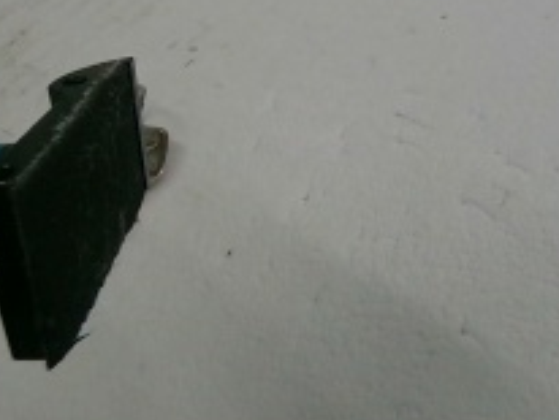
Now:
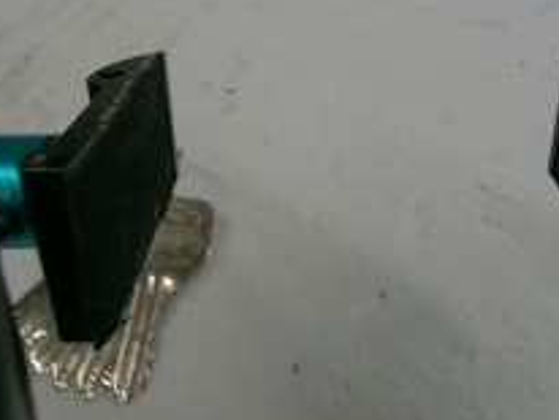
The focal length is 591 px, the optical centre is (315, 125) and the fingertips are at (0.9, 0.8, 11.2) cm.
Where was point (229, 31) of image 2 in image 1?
[207, 12]
